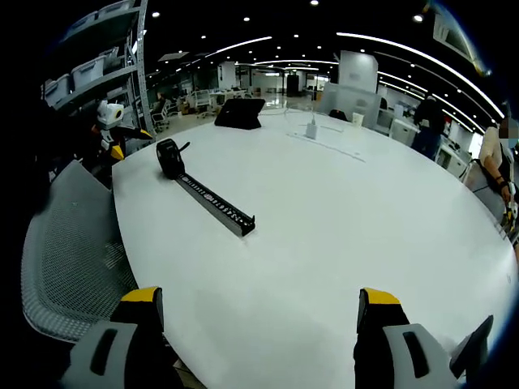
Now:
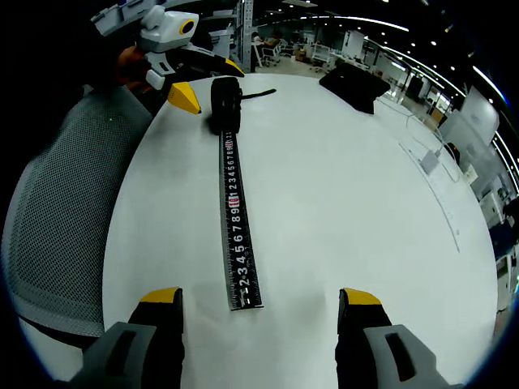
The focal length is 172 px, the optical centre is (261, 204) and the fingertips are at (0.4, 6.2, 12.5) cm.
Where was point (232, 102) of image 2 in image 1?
[176, 154]
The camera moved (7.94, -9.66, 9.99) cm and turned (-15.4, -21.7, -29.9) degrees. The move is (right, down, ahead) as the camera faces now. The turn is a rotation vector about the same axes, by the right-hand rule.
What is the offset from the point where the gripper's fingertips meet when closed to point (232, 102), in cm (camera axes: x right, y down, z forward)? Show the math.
Match in image 1: (176, 154)
Lens distortion: too large to triangulate
Depth: about 22.7 cm
Right of the camera: about -4.4 cm
Down from the camera: about -15.7 cm
From the fingertips = (right, down, depth) - fingertips = (-4.4, -15.7, 22.7) - (0.4, 6.2, 12.5) = (-4.8, -21.9, 10.2) cm
Would closing now pinch that exact spot? no
